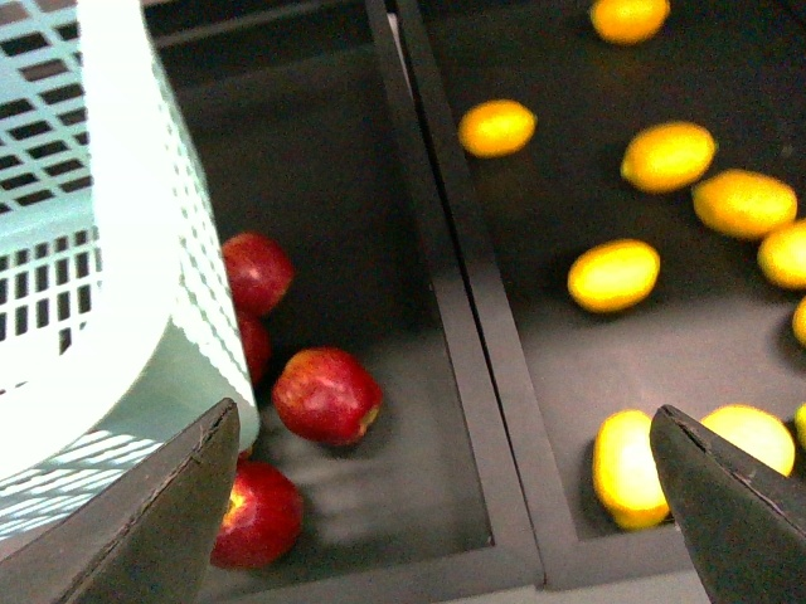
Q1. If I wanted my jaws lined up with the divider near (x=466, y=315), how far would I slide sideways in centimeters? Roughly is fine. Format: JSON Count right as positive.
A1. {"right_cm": 4}

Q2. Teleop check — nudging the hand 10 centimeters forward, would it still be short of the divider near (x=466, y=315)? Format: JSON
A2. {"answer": true}

